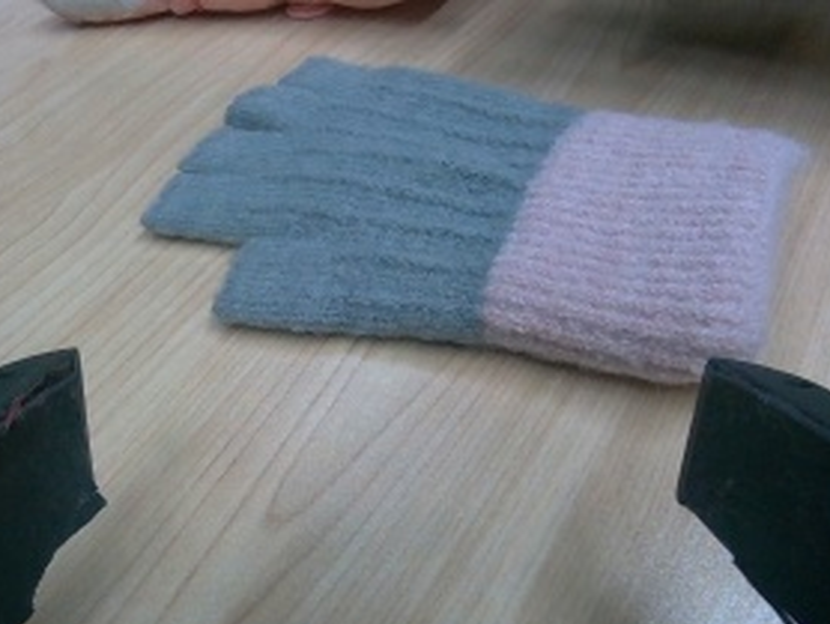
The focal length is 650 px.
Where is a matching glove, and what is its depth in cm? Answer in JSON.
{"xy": [443, 210], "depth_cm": 16.3}
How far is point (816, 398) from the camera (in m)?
0.076
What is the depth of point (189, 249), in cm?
18.6
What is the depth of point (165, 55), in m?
0.270
